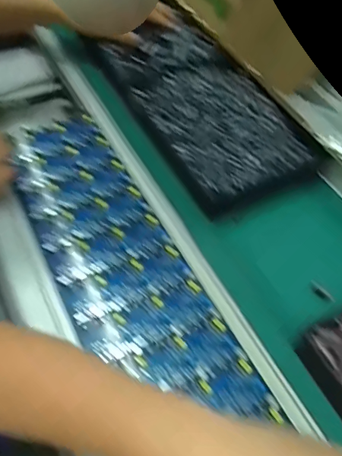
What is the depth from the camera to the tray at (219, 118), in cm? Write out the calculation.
Edges: (84, 38), (323, 161)
Real span across the line of sight ≈ 34.1 cm
Apparent span = sqrt((323 - 84)^2 + (161 - 38)^2) = 269 px
Focal length ≈ 400 px
Depth = focal length * real span / apparent span = 400 * 34.1 / 269 = 50.7 cm
